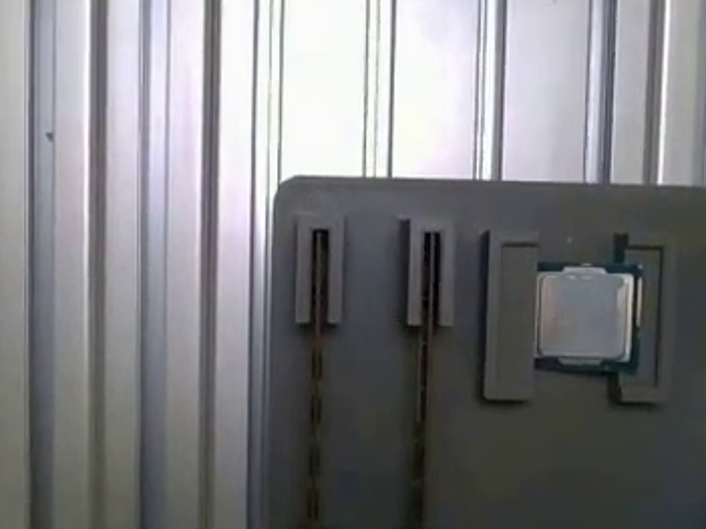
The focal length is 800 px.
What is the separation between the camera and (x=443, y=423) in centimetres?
27.6

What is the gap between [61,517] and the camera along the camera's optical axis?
27.5 cm

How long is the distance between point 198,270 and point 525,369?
118mm

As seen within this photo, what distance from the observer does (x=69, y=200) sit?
27.7 cm

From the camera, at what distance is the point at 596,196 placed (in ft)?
0.918

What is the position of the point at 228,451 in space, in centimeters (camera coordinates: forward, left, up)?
(27.8, 4.4, -6.7)

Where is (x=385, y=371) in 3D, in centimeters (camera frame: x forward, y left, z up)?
(27.5, -1.1, -3.7)

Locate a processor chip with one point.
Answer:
[588,318]

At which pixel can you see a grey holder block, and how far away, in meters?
(566, 489), 0.279 meters

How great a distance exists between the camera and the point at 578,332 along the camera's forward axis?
27.1 centimetres

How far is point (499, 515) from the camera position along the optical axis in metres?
0.277

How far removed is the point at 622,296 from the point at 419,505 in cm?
9.9

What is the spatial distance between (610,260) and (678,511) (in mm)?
93

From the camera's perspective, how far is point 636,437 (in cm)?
28.0

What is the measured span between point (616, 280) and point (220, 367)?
0.455 ft

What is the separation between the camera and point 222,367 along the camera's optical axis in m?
0.278

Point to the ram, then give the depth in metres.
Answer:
[316, 429], 0.272 metres
